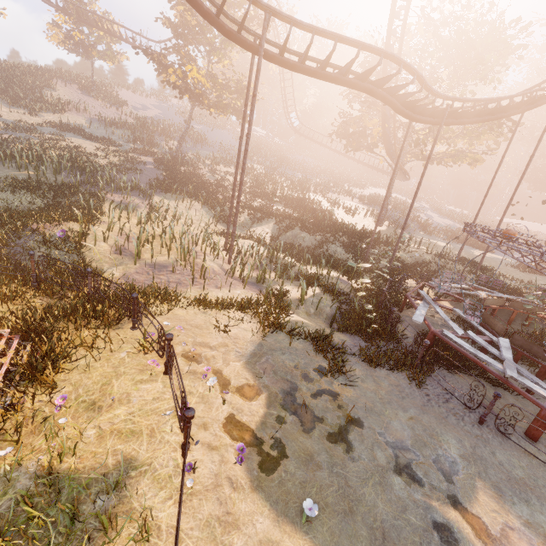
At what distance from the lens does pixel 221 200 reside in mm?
22172

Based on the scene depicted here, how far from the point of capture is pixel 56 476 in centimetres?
392

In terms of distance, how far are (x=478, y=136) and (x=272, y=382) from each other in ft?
96.4

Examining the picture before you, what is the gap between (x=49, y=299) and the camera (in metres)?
8.26

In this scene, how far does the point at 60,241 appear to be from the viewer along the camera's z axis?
1062cm

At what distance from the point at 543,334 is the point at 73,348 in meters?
17.5

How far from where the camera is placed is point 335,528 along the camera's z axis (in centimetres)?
395

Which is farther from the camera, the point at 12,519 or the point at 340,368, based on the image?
the point at 340,368

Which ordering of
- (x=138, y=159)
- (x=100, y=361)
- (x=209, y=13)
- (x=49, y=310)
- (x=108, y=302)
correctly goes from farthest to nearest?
(x=138, y=159) → (x=209, y=13) → (x=108, y=302) → (x=49, y=310) → (x=100, y=361)

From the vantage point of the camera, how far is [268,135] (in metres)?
68.2

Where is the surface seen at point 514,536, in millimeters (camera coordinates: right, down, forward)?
(3855, 4195, 4352)

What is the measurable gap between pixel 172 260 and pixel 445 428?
34.6 feet

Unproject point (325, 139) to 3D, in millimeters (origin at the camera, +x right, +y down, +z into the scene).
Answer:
(11171, -28427, 58125)

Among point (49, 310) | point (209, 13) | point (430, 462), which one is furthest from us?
point (209, 13)

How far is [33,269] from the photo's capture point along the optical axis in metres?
8.20

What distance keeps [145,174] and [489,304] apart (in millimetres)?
25438

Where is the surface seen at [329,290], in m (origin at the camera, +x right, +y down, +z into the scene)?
(2.59, 0.80, 12.45)

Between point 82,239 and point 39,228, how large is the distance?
1.69m

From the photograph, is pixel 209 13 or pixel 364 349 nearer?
pixel 364 349

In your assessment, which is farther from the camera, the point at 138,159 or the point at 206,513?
the point at 138,159

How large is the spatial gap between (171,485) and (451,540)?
4.27 m

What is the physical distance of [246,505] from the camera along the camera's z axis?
3986 mm

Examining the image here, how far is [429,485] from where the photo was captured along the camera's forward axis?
15.9 ft
